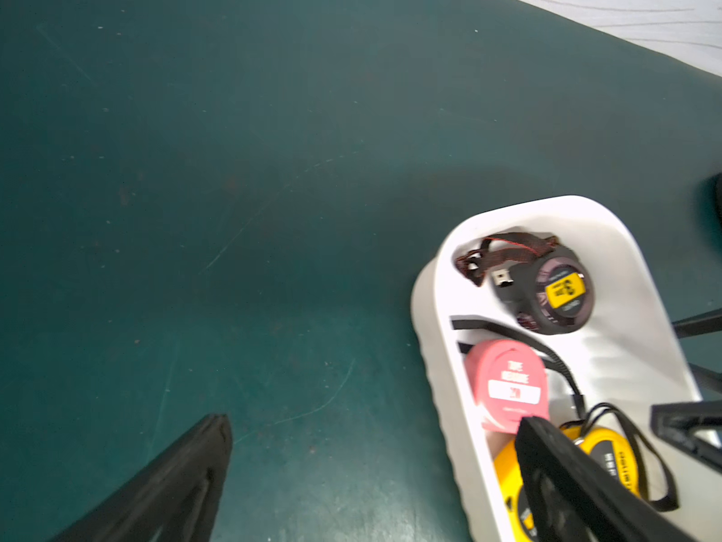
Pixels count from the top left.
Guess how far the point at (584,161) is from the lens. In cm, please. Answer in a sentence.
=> The point at (584,161) is at a depth of 29.3 centimetres.
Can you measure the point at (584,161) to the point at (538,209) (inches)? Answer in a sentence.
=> The point at (584,161) and the point at (538,209) sit about 6.6 inches from each other.
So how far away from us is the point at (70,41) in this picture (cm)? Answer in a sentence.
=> The range from the camera to the point at (70,41) is 20.1 centimetres.
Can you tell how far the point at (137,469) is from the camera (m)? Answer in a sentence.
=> The distance between the lens and the point at (137,469) is 0.168 metres.
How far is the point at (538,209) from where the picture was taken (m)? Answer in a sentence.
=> In camera coordinates, the point at (538,209) has a depth of 0.188 metres.
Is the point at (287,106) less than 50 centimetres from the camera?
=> Yes
